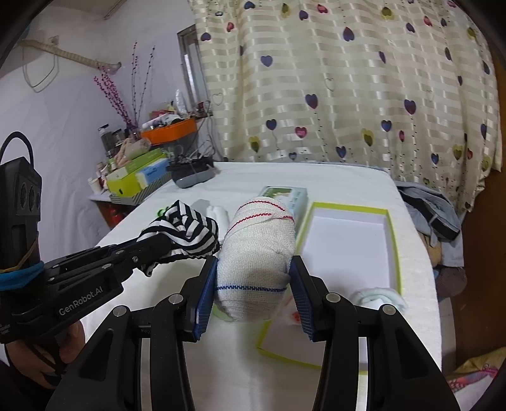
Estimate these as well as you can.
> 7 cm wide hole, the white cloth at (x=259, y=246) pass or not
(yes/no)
yes
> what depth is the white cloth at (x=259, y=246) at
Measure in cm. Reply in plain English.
The photo places the white cloth at (x=259, y=246) at a depth of 11 cm.
